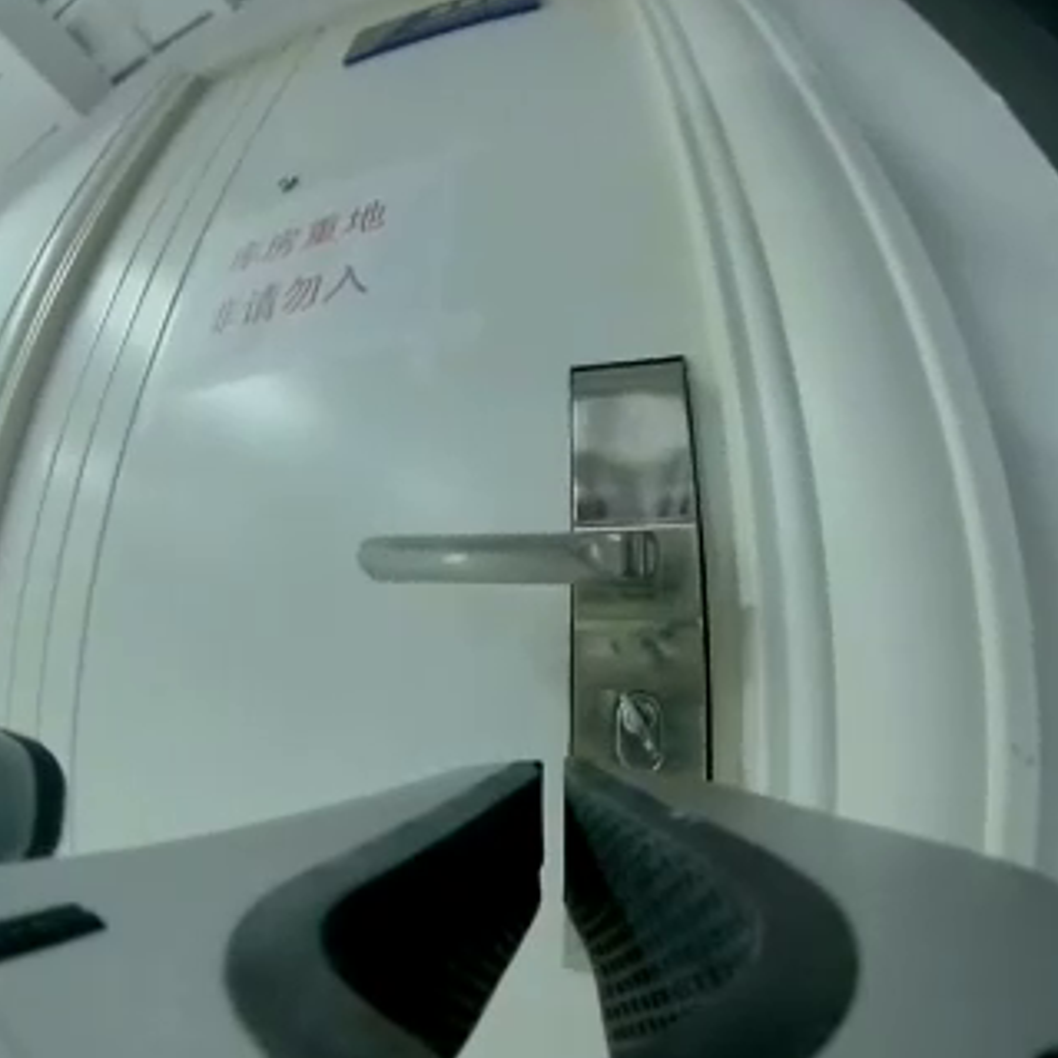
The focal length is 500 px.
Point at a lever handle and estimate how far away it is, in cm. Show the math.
Pixel: (558, 558)
Endpoints: (359, 558), (655, 558)
Apparent span = 655 - 359 = 296 px
Real span ≈ 13.2 cm
Distance from the camera = focal length · real span / apparent span = 500 · 13.2 / 296 = 22.3 cm
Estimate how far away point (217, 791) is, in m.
0.28
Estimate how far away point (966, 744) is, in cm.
15.7
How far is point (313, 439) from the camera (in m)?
0.34
